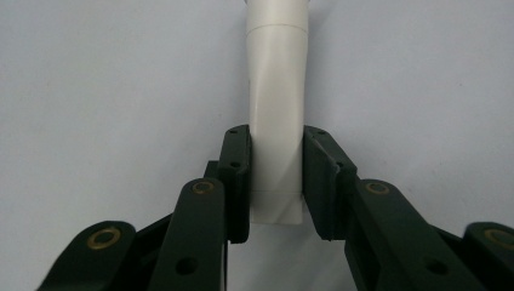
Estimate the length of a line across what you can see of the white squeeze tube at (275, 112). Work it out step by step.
Physical span: about 1.9 cm
Edge pixels: (250, 112), (303, 112)
Span in pixels = 303 - 250 = 53 px
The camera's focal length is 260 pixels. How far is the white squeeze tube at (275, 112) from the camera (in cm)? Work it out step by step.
Distance from the camera = focal length * physical span / span in pixels = 260 * 1.9 / 53 = 9.3 cm
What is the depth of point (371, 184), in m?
0.073
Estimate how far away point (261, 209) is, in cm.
9.6
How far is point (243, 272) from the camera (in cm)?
11.8
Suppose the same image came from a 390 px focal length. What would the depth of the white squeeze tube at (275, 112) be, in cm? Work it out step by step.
Distance from the camera = focal length * physical span / span in pixels = 390 * 1.9 / 53 = 14.0 cm
